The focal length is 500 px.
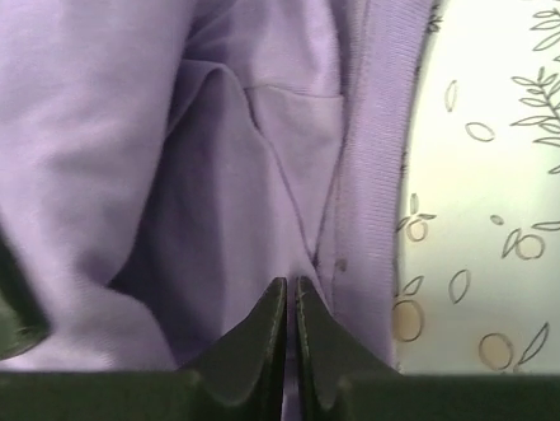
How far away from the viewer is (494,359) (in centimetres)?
11.8

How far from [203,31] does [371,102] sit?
0.198 feet

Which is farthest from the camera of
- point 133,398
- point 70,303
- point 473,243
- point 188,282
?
point 188,282

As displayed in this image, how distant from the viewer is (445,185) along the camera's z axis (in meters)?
0.127

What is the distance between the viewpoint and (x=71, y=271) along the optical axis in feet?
0.324

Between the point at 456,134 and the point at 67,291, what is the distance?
9.7 centimetres

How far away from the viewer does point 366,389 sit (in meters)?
0.033

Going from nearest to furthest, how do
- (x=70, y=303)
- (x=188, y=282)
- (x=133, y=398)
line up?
(x=133, y=398) < (x=70, y=303) < (x=188, y=282)

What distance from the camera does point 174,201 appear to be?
0.158 m

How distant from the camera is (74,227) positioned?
0.329 ft

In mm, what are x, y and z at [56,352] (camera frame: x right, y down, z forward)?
(-44, 28, 99)

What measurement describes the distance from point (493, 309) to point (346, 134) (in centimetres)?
5.9

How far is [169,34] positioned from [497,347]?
106mm

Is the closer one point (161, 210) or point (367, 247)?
point (367, 247)

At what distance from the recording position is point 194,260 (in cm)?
15.4

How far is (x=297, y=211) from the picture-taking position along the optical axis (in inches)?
5.59

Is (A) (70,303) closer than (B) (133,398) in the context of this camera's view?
No

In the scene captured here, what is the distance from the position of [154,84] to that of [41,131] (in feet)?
0.085

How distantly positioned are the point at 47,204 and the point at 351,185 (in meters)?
0.073

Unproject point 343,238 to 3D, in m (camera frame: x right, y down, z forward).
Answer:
(0.017, 0.008, 0.134)

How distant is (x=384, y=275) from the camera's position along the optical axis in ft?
0.432

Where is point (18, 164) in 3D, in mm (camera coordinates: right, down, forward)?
(-51, -9, 98)

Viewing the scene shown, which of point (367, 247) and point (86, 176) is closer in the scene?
point (86, 176)
